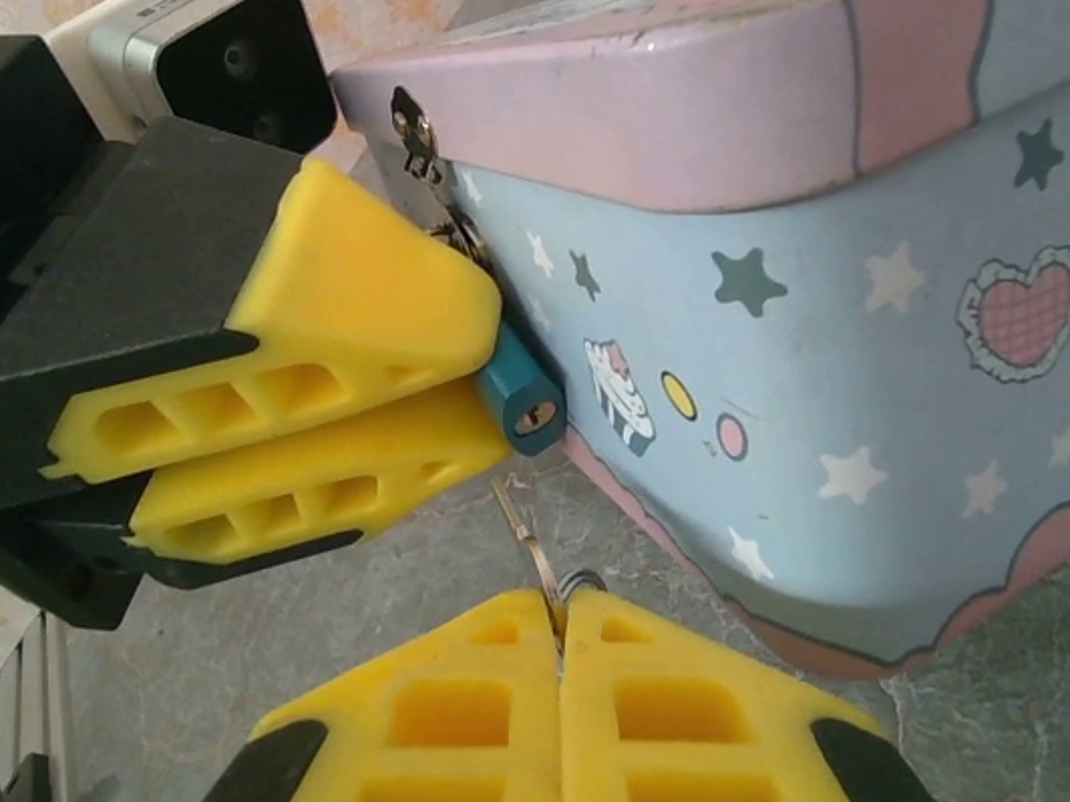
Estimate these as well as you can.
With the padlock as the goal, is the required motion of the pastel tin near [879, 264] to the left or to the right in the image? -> left
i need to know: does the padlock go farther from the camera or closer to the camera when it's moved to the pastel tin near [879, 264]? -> closer
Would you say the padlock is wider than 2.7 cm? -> nope
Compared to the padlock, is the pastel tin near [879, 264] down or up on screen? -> up
